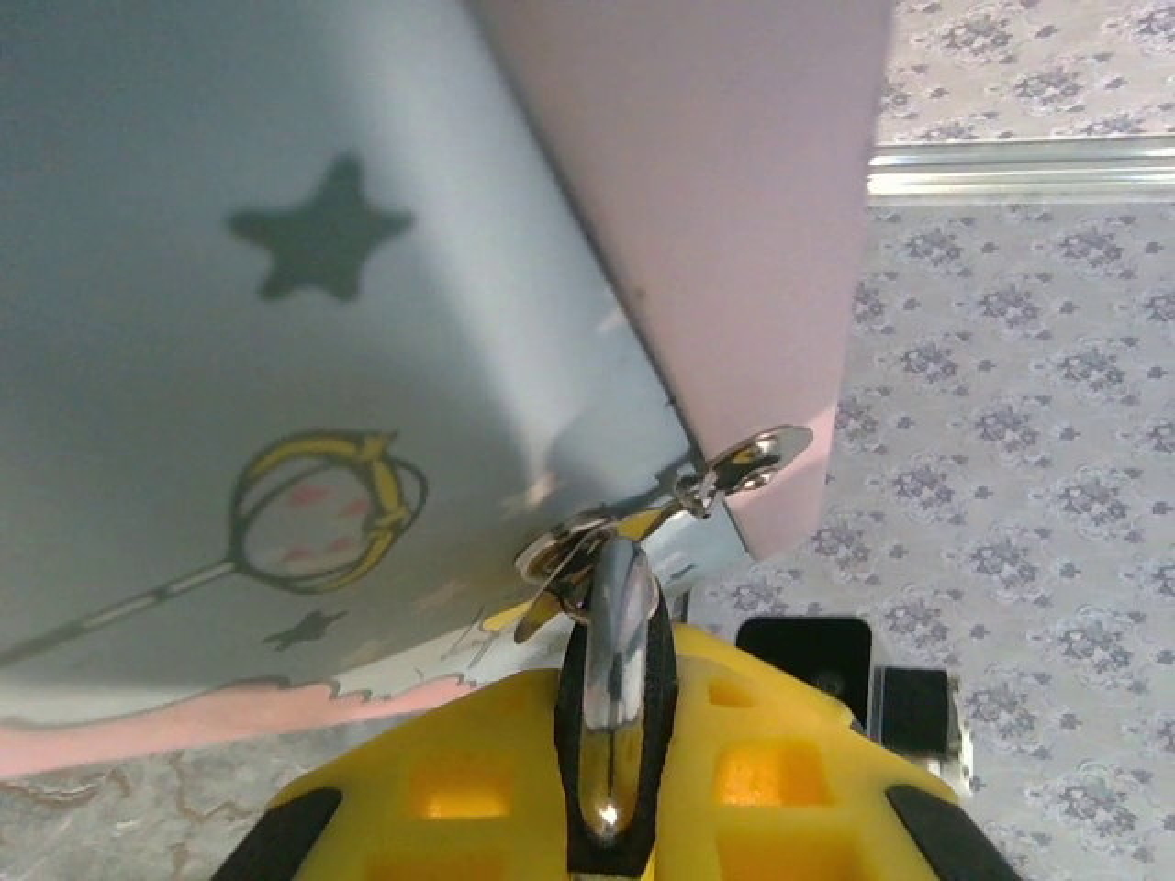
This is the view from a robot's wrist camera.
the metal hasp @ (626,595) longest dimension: 3 centimetres
